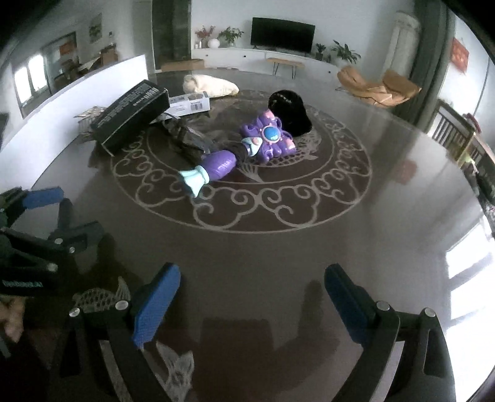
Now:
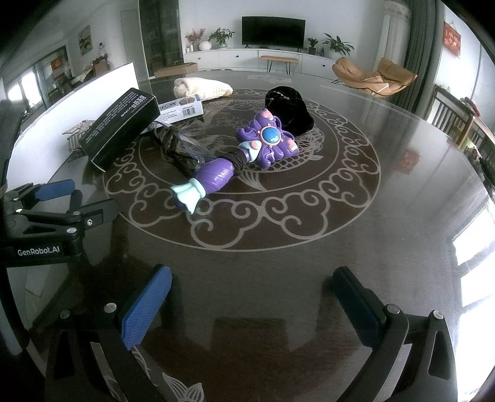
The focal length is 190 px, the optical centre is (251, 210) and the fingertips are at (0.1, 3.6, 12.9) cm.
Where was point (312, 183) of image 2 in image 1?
[306, 180]
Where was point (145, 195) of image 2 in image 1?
[152, 179]
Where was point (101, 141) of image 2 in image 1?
[112, 127]
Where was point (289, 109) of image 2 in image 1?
[290, 112]
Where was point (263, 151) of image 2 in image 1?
[263, 147]
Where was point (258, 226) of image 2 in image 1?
[254, 212]
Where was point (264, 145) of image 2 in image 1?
[264, 142]
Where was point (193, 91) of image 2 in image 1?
[202, 88]
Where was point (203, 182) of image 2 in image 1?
[208, 170]
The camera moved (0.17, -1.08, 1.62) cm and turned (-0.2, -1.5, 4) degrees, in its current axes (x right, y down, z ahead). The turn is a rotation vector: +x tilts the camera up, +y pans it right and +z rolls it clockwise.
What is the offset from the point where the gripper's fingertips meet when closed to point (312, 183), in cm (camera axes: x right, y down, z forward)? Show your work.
Match in image 1: (306, 180)
Lens distortion: small
Without the rotation = (306, 180) rotated by (0.2, 1.5, -4) degrees = (309, 175)
Shift in y = 175 − 183 = -8 px, too small to triangulate
Estimated depth ≈ 16.6 cm
Right of the camera ≈ 5.6 cm
Down from the camera ≈ -2.4 cm
Offset = (right, down, depth) − fingertips = (5.6, -2.4, 16.6) − (0.1, 3.6, 12.9) = (5.5, -6.0, 3.7) cm
Would closing now pinch that exact spot? no
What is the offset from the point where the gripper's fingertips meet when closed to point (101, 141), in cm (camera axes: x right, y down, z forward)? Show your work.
Match in image 1: (112, 127)
Lens distortion: too large to triangulate
Estimated depth ≈ 14.1 cm
Right of the camera ≈ -15.4 cm
Down from the camera ≈ -7.1 cm
Offset = (right, down, depth) − fingertips = (-15.4, -7.1, 14.1) − (0.1, 3.6, 12.9) = (-15.5, -10.7, 1.2) cm
Would closing now pinch that exact spot? no
